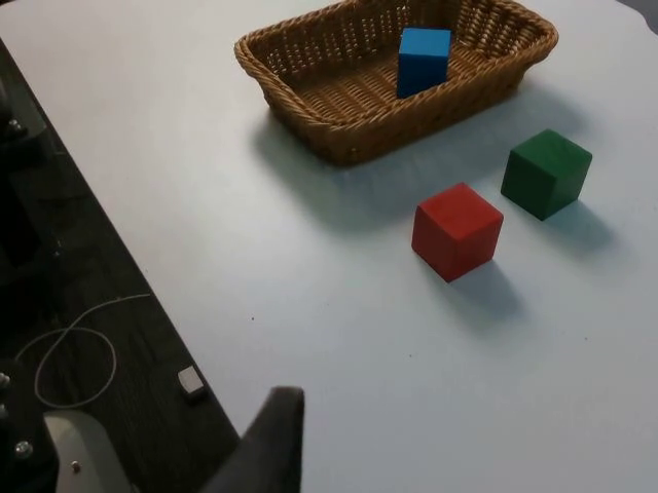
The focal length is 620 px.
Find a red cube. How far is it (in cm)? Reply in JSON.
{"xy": [458, 225], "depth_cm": 48.6}
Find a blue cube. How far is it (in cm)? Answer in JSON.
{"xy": [424, 53], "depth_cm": 62.7}
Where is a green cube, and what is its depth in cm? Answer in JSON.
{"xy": [547, 166], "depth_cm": 53.2}
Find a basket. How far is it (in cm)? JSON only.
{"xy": [323, 66], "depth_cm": 70.4}
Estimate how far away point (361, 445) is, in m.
0.417
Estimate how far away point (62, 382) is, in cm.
138.9
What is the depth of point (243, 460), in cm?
8.9
